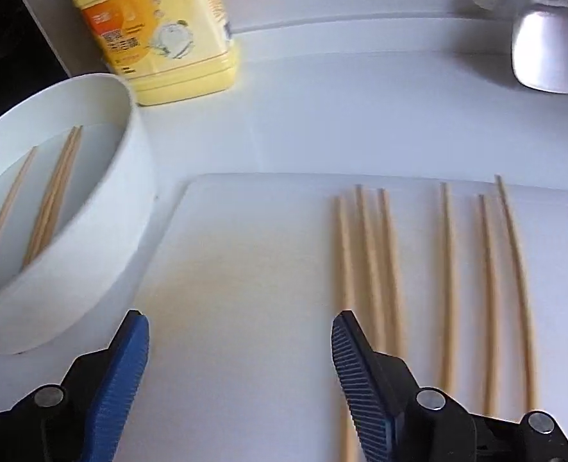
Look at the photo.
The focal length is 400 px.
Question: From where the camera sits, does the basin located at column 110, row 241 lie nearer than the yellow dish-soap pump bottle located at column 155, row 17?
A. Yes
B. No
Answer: A

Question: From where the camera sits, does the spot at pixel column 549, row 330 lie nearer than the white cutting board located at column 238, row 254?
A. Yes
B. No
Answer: A

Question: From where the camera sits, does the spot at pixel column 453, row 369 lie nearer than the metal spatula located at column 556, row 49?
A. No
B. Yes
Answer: B

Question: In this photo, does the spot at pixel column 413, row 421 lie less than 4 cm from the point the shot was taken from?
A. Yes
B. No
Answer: B

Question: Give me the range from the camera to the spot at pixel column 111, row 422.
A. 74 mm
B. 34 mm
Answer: A

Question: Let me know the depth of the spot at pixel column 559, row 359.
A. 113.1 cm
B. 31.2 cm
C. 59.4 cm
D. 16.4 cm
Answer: D

